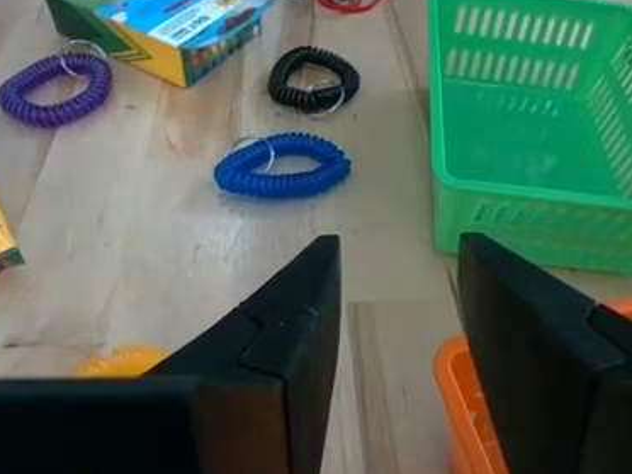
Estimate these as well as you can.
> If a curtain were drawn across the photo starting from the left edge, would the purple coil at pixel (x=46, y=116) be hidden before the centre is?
yes
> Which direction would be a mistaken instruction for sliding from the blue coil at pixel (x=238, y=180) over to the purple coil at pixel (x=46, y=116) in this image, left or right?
right
